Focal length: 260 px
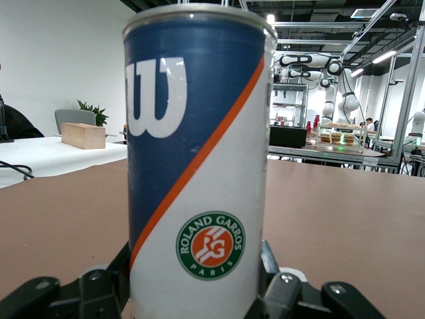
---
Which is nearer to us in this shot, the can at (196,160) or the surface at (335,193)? the can at (196,160)
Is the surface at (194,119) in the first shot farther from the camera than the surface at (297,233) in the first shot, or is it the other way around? the surface at (297,233) in the first shot
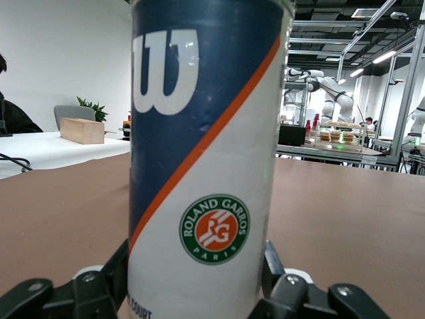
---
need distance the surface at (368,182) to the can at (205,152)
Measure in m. 0.827 m
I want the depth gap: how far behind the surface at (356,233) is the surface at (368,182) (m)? 0.379 m
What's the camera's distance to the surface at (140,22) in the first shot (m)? 0.093 m
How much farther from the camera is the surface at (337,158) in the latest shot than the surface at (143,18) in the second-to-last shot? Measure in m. 1.469 m
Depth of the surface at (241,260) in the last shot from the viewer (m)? 0.112 m
